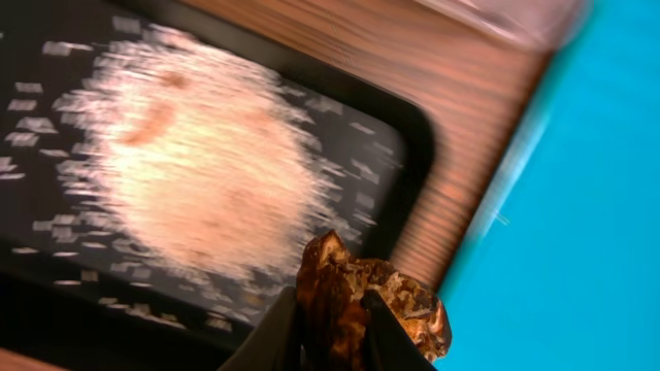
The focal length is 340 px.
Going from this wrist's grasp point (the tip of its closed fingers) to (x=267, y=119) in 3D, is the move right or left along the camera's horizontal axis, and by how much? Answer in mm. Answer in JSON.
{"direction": "left", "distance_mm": 34}

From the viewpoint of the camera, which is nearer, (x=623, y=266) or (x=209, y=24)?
(x=209, y=24)

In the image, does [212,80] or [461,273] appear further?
[461,273]

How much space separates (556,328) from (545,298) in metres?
0.023

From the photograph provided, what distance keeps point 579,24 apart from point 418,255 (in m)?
0.154

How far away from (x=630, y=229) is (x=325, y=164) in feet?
0.626

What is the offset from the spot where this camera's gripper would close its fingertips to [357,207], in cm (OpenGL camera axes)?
(1.6, 2.1, -10.0)

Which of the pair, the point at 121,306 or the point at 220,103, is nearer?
the point at 220,103

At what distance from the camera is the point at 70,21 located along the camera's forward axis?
0.567 feet

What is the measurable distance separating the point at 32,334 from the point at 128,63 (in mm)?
154

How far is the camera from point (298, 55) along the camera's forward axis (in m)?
0.176

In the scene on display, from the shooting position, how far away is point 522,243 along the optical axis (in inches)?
7.97

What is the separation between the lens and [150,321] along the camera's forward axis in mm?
204

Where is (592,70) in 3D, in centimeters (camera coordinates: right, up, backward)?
(14.6, 6.5, -18.6)

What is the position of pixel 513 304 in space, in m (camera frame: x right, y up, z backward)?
(0.115, -0.075, -0.210)

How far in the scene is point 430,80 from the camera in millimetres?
187

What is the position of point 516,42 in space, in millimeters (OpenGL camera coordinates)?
(101, 78, -180)

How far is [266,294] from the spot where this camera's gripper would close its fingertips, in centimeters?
11.9

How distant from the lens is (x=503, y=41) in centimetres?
18.3

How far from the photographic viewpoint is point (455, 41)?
0.183 meters

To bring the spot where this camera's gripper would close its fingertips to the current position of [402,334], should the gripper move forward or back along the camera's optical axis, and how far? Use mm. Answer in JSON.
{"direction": "back", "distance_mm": 28}

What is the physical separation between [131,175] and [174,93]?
53 millimetres

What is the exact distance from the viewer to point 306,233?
0.196 m

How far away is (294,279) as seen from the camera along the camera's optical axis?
0.662 ft

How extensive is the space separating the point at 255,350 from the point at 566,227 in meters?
0.211
